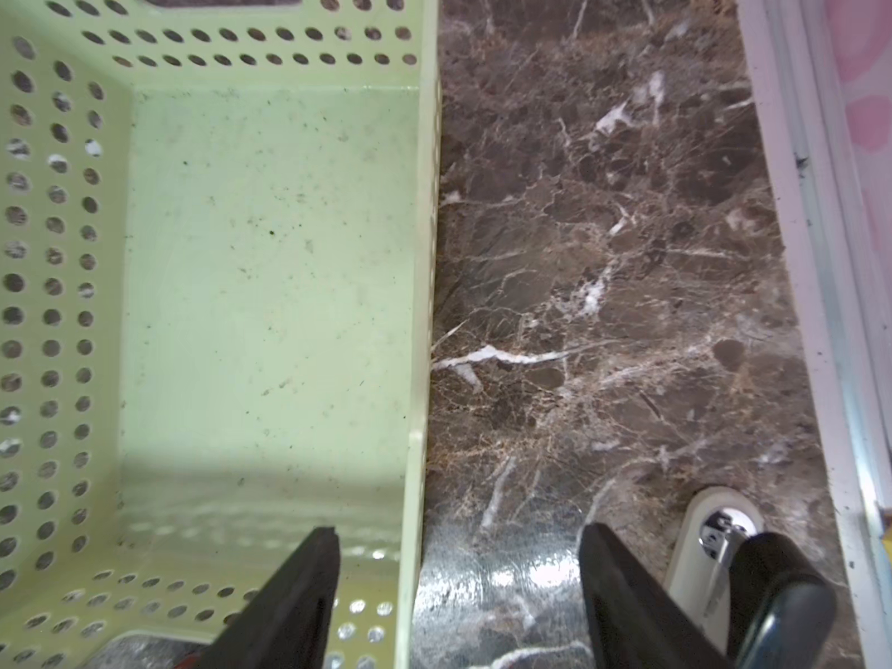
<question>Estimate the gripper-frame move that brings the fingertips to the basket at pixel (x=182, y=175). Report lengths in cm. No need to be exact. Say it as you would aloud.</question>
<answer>left: seventeen centimetres, up: seven centimetres and forward: eighteen centimetres</answer>
